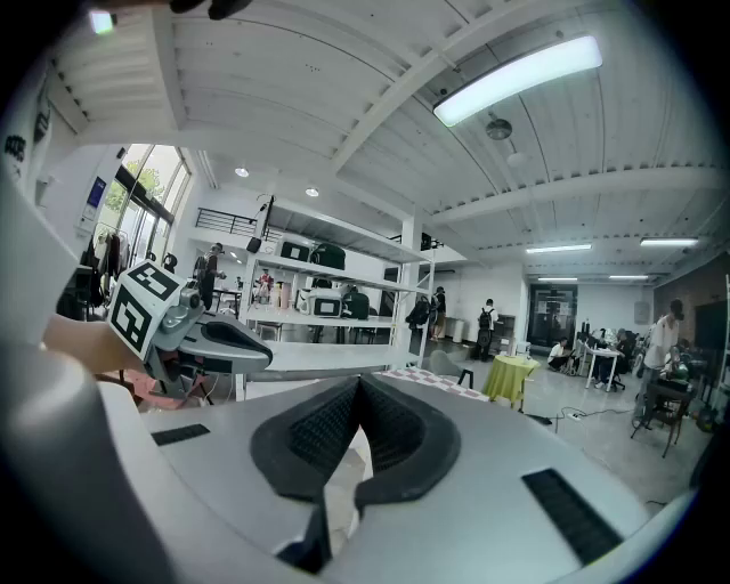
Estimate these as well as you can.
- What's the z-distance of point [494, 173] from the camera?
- Measured from the camera, point [494, 173] is 1568 mm away.
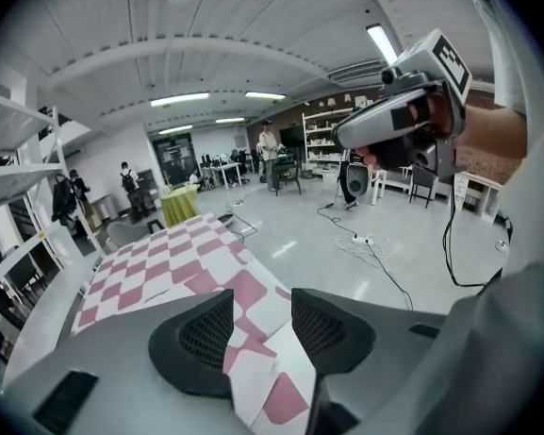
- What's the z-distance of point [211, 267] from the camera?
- Measured from the camera, point [211, 267] is 337 mm away.
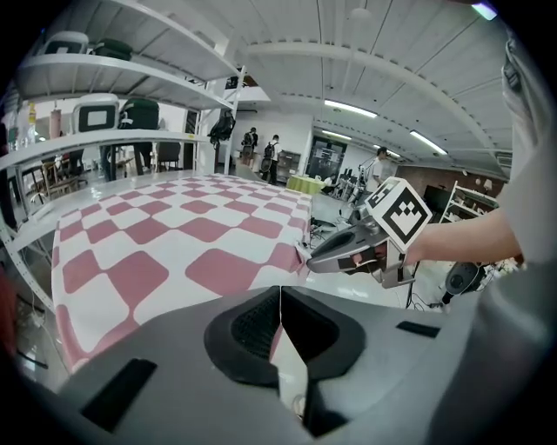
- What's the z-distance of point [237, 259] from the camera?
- Measured from the camera, point [237, 259] is 177 mm away.
